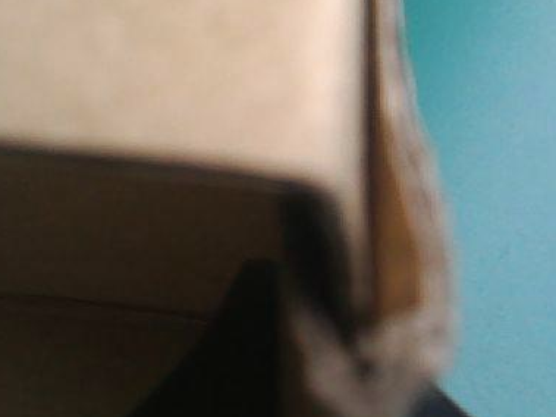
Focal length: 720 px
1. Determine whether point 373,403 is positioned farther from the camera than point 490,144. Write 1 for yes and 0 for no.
0
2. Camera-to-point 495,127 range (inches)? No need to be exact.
11
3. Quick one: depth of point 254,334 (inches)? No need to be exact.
4
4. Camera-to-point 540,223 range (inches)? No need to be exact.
10
